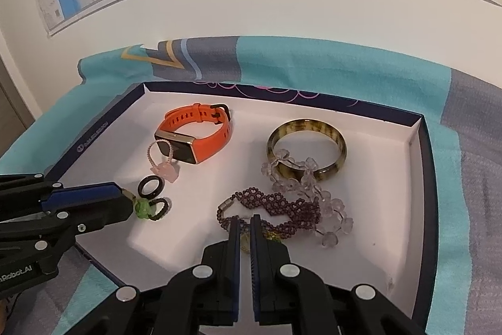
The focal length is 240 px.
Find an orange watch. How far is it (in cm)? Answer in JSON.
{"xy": [191, 150], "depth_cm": 18.4}
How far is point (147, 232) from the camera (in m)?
0.159
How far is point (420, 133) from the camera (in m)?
0.150
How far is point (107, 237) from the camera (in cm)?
16.1
